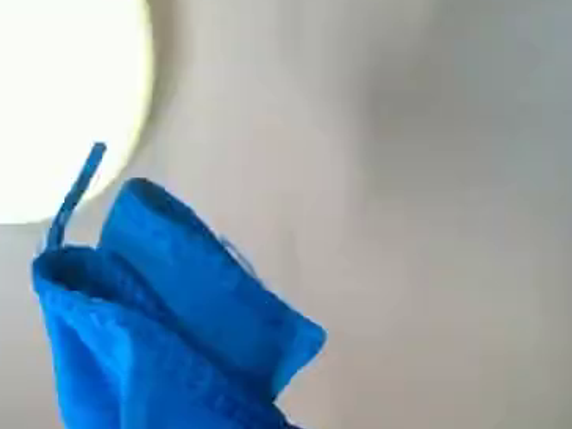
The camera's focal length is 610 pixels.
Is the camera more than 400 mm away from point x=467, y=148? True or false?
false

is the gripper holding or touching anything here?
can't tell, no gripper fingers visible

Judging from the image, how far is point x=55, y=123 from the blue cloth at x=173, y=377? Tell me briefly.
It's about 174 mm.

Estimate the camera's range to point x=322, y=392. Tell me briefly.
Point x=322, y=392 sits about 338 mm away.

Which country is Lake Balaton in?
Lake Balaton is in Hungary.

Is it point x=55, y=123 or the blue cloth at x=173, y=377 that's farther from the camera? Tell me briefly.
That would be point x=55, y=123.

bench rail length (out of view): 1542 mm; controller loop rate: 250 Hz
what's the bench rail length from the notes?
1542 mm

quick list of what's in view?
blue cloth, round pale-yellow plate

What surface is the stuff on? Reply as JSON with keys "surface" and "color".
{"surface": "plain flat surface", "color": "light greyish-beige"}

